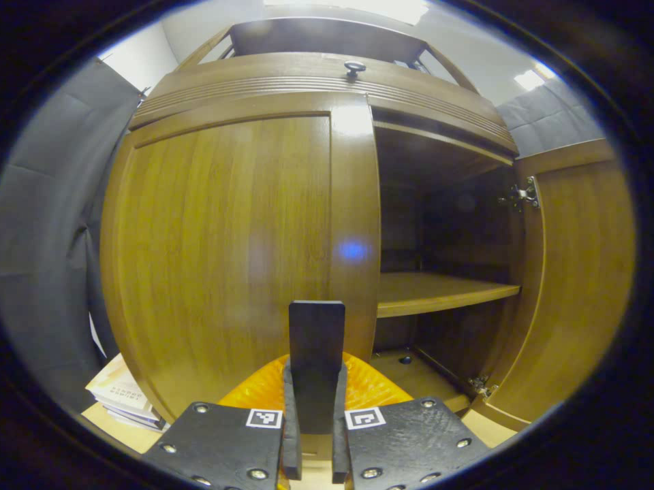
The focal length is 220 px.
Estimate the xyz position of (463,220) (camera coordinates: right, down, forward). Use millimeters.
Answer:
(296, -59, 404)

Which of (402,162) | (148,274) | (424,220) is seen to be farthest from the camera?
(424,220)

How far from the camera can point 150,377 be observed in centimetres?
14.4

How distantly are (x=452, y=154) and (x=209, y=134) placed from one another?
1.045 ft

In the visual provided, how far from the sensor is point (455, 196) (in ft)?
1.398

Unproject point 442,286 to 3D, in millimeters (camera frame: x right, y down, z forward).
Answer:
(185, 73, 308)

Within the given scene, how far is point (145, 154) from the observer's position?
0.155m

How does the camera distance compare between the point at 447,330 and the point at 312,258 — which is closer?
the point at 312,258

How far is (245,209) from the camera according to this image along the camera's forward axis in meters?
0.162

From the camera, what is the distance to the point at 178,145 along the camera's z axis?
15.8 cm

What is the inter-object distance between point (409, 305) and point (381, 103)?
26.5 cm

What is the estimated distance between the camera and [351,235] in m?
0.161

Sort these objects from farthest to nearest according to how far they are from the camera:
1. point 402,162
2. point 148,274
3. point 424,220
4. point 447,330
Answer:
point 424,220 > point 447,330 > point 402,162 > point 148,274

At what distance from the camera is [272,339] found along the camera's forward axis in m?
0.158

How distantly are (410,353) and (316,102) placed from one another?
70.4 centimetres

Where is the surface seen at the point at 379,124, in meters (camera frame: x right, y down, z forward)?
(0.063, -0.157, 0.213)

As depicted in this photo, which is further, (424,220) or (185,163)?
(424,220)

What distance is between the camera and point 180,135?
15.8cm

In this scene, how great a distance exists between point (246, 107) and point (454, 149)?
0.271 meters

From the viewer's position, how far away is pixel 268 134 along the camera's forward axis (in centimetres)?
16.3

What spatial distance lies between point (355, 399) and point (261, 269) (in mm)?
122

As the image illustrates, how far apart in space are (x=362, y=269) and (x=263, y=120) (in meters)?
0.170
